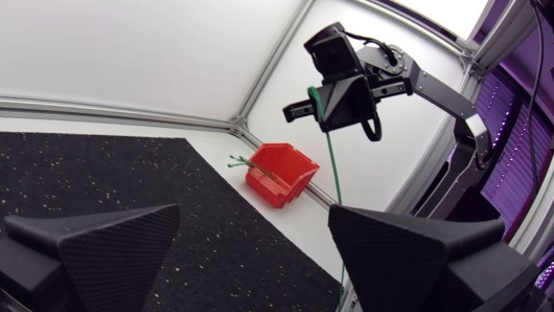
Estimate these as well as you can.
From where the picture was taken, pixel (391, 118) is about 30.3 in away.
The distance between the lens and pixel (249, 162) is 24.0 in.
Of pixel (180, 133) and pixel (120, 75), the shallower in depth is pixel (120, 75).
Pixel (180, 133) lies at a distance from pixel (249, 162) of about 10.8 in.
